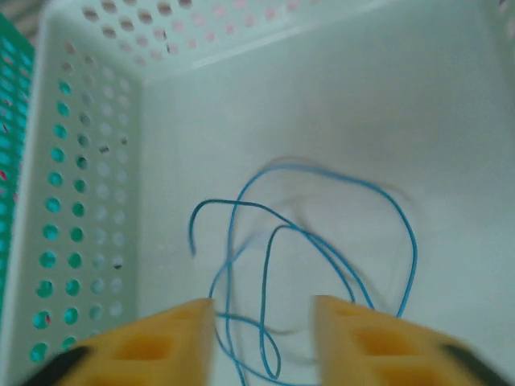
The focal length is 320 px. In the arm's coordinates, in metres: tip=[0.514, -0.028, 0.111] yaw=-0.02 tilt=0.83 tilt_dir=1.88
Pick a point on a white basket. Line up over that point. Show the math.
White basket: pixel (390, 92)
Spot straight below the gripper: (320, 305)
Gap right in the image ≈ 0.052 m
Gap up in the image ≈ 0.118 m
Image right, in the arm's axes = (cos(yaw), sin(yaw)) = (cos(-0.02), sin(-0.02)) = (1.000, -0.020)
Image up, in the arm's axes = (-sin(yaw), cos(yaw)) = (0.020, 1.000)
Move = gap right × image right + gap up × image up = 0.052 × (1.000, -0.020) + 0.118 × (0.020, 1.000) = (0.054, 0.117) m
Goal = tip + move = (0.514, -0.028) + (0.054, 0.117) = (0.568, 0.089) m
Distance to move = √(0.054² + 0.117²) = 0.129 m
Lined up to begin with (within 0.02 m)? 0.129 ≥ 0.02, so no
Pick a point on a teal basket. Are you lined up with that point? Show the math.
Teal basket: pixel (17, 51)
Spot straight below the gripper: (320, 305)
Gap right in the image ≈ -0.185 m
Gap up in the image ≈ 0.172 m
Image right, in the arm's axes = (cos(yaw), sin(yaw)) = (cos(-0.02), sin(-0.02)) = (1.000, -0.020)
Image up, in the arm's axes = (-sin(yaw), cos(yaw)) = (0.020, 1.000)
Move = gap right × image right + gap up × image up = -0.185 × (1.000, -0.020) + 0.172 × (0.020, 1.000) = (-0.182, 0.176) m
Goal = tip + move = (0.514, -0.028) + (-0.182, 0.176) = (0.332, 0.148) m
Distance to move = √((-0.182)² + 0.176²) = 0.253 m
Lined up (within 0.02 m)? 0.253 ≥ 0.02, so no
